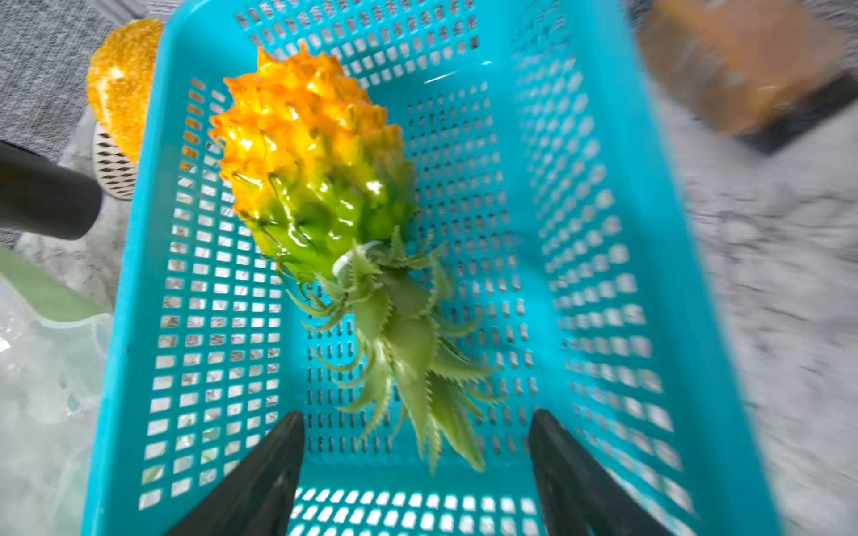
The pineapple located at [317, 170] lies to the gripper's left.
The teal basket located at [507, 84] lies to the gripper's right.
In the gripper's camera frame, the direction toward the pineapple located at [317, 170] is up.
The approach-axis offset between the TCP and the pineapple located at [317, 170] is 82 millimetres.
In the gripper's forward direction, the gap from the tips to the teal basket located at [507, 84] measures 194 millimetres.
In my own camera frame, to point at the teal basket located at [507, 84] I have to go up.
